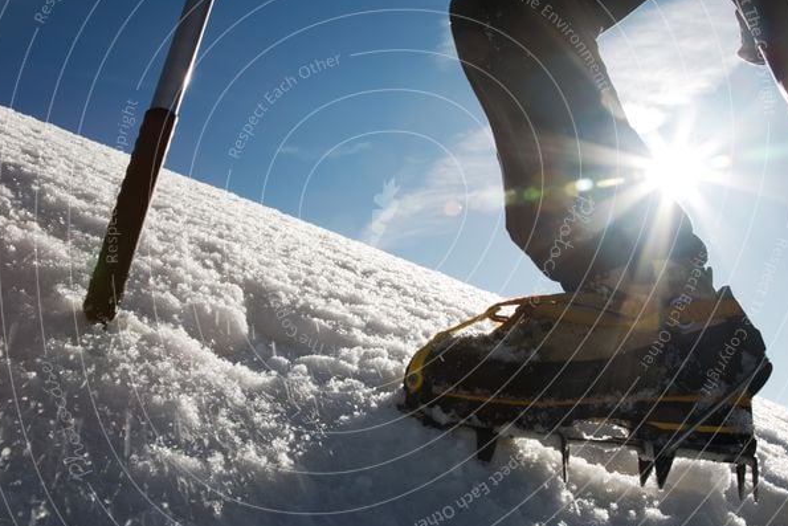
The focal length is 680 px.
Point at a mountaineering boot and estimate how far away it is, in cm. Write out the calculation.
Pixel: (604, 361)
Endpoints: (405, 376), (763, 353)
Size in the image = sqrt((763 - 405)**2 + (376 - 353)**2) = 359 px
Actual size ~ 31.5 cm
Depth = focal length * actual size / size in the image = 680 * 31.5 / 359 = 59.7 cm
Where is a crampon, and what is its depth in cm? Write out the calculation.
Pixel: (579, 396)
Endpoints: (409, 362), (751, 431)
Size in the image = sqrt((751 - 409)**2 + (431 - 362)**2) = 349 px
Actual size ~ 30.0 cm
Depth = focal length * actual size / size in the image = 680 * 30.0 / 349 = 58.5 cm
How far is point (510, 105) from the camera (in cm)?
69.2
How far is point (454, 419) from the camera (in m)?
0.581
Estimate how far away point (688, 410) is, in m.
0.587
